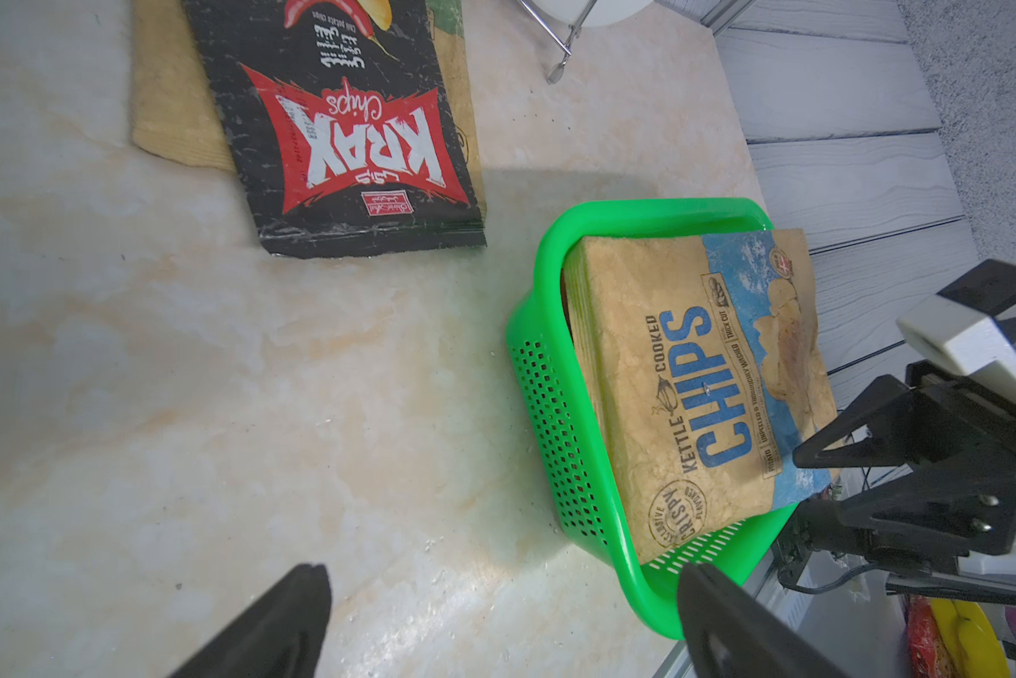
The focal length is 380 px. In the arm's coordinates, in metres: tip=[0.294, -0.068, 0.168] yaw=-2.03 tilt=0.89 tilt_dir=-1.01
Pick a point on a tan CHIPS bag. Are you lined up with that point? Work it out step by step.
Tan CHIPS bag: pixel (692, 314)
Spot straight below the gripper: (348, 510)
Gap right in the image ≈ 0.208 m
Gap up in the image ≈ 0.125 m
Image right, in the arm's axes = (cos(yaw), sin(yaw)) = (cos(-2.03), sin(-2.03)) = (-0.443, -0.896)
Image up, in the arm's axes = (-sin(yaw), cos(yaw)) = (0.896, -0.443)
Move = gap right × image right + gap up × image up = 0.208 × (-0.443, -0.896) + 0.125 × (0.896, -0.443) = (0.020, -0.242) m
Target = tip + move = (0.294, -0.068) + (0.020, -0.242) = (0.314, -0.310) m
Distance to move = √(0.020² + (-0.242)²) = 0.243 m
Lined up (within 0.02 m)? 0.243 ≥ 0.02, so no
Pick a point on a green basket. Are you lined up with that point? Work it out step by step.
Green basket: pixel (560, 368)
Spot straight below the gripper: (348, 510)
Gap right in the image ≈ 0.087 m
Gap up in the image ≈ 0.073 m
Image right, in the arm's axes = (cos(yaw), sin(yaw)) = (cos(-2.03), sin(-2.03)) = (-0.443, -0.896)
Image up, in the arm's axes = (-sin(yaw), cos(yaw)) = (0.896, -0.443)
Move = gap right × image right + gap up × image up = 0.087 × (-0.443, -0.896) + 0.073 × (0.896, -0.443) = (0.027, -0.110) m
Target = tip + move = (0.294, -0.068) + (0.027, -0.110) = (0.321, -0.178) m
Distance to move = √(0.027² + (-0.110)²) = 0.113 m
Lined up (within 0.02 m)? 0.113 ≥ 0.02, so no
